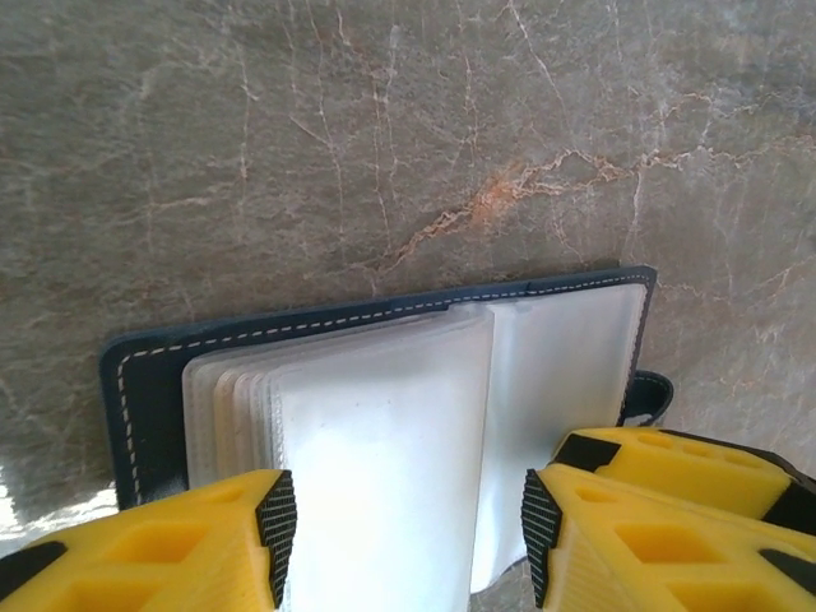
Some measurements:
[request] How far do I shift left or right to line up with the card holder seen at [143, 364]?
[reply] left 4.8 cm
